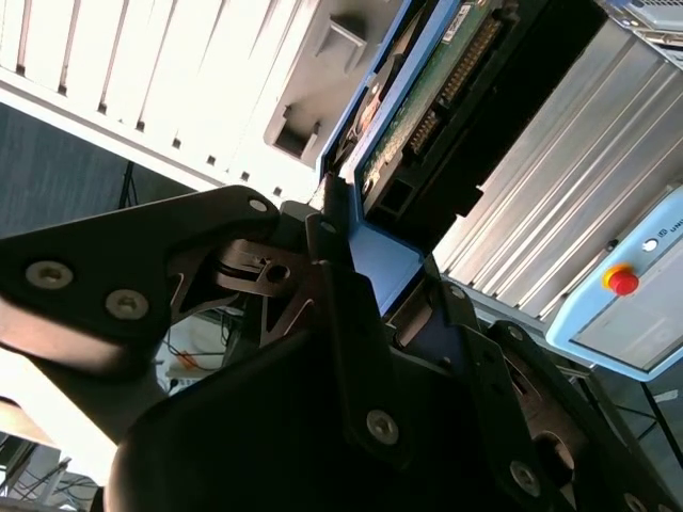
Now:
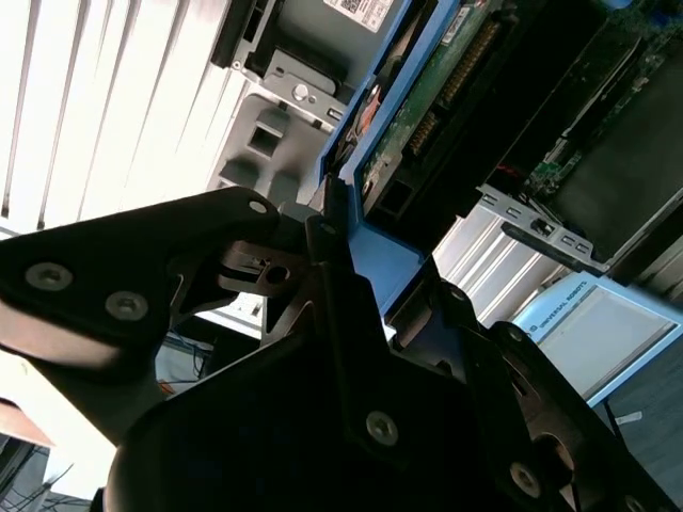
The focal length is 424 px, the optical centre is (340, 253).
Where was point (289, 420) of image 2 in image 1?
on the gripper
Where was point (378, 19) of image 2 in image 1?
out of view
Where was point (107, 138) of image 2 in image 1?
out of view
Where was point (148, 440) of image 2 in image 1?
on the gripper
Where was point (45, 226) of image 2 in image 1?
[107, 106]
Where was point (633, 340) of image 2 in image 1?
out of view
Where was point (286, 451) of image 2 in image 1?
on the gripper
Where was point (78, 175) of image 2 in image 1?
[151, 37]
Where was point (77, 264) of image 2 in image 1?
on the gripper
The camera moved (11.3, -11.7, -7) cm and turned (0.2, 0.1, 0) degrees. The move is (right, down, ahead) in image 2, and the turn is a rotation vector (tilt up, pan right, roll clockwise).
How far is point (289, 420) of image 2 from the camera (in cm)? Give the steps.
Match in image 1: it moves with the camera, so can't triangulate
Depth ≈ 6.6 cm
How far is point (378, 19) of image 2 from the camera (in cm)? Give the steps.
Match in image 1: out of view, so can't triangulate
Depth ≈ 25.7 cm
